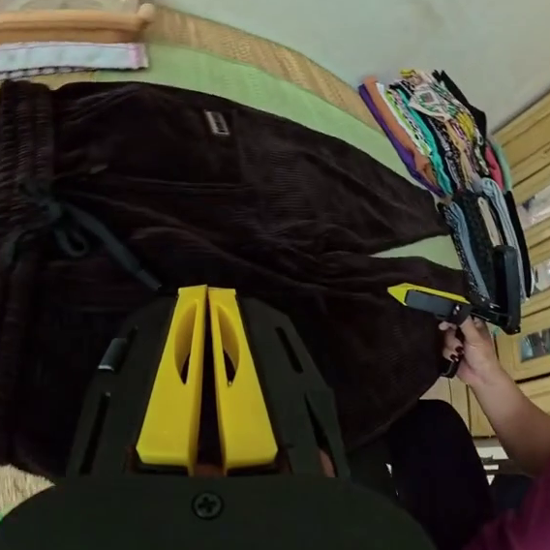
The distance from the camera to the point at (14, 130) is 6.2 in.
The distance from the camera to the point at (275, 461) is 2.4 in.
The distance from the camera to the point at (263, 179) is 14.3 in.
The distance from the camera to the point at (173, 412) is 2.5 in.
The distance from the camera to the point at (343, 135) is 26.2 in.
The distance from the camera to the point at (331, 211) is 17.3 in.
